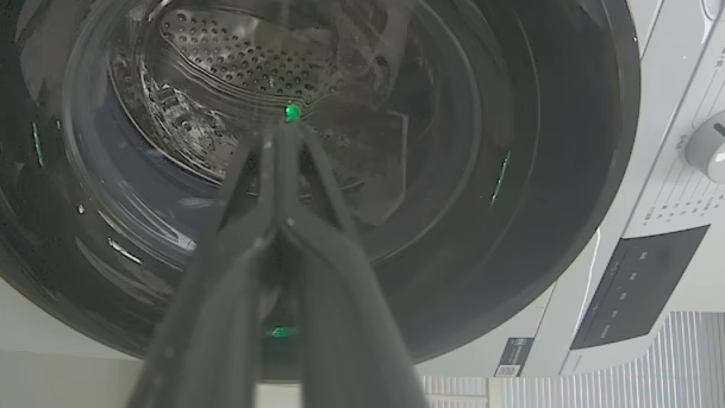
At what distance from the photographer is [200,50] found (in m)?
0.42

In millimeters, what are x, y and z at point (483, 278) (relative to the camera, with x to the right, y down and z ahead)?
(94, 57, 488)

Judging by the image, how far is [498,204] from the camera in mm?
448

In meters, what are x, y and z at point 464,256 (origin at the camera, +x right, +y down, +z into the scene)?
(0.078, 0.039, 0.479)

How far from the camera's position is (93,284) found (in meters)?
0.48

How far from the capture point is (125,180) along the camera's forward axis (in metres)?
0.47

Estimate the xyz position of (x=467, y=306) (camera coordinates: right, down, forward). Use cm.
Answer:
(8.3, 8.0, 50.2)

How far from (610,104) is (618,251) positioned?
0.22m

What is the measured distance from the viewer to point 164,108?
17.92 inches

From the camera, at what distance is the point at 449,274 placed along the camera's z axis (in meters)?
0.49

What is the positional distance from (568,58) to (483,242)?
160mm

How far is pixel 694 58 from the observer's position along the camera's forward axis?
42.6 cm

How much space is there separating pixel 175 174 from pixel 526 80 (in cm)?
29.7

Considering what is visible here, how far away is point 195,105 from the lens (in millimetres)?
457

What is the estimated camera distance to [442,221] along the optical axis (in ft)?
1.56

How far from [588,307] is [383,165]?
277 millimetres

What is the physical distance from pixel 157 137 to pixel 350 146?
16.1cm

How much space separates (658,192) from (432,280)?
204 mm
